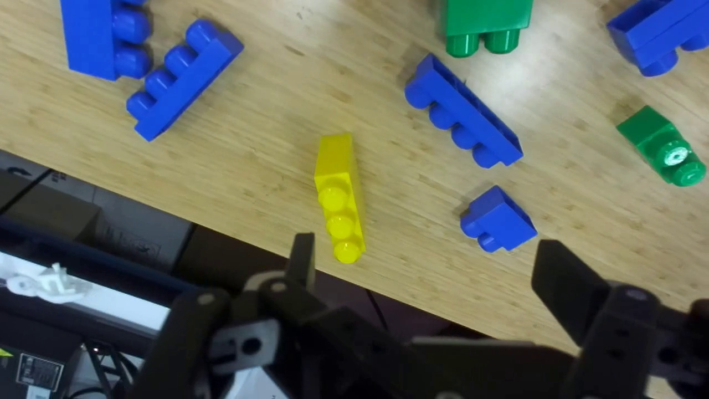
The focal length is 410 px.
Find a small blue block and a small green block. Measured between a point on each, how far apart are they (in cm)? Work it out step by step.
Small blue block: at (501, 221), depth ≈ 42.9 cm
Small green block: at (653, 138), depth ≈ 36.1 cm
Difference across the image ≈ 13.5 cm
Depth difference = 42.9 - 36.1 = 6.8 cm
Straight-line distance = √(difference across the image² + depth difference²) = √(13.5² + 6.8²) = 15.1 cm
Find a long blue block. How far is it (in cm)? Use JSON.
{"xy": [467, 114], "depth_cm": 35.4}
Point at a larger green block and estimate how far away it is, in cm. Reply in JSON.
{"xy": [487, 17], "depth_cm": 30.7}
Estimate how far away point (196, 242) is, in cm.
84.3
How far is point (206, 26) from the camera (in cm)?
32.7
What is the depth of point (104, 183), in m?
0.458
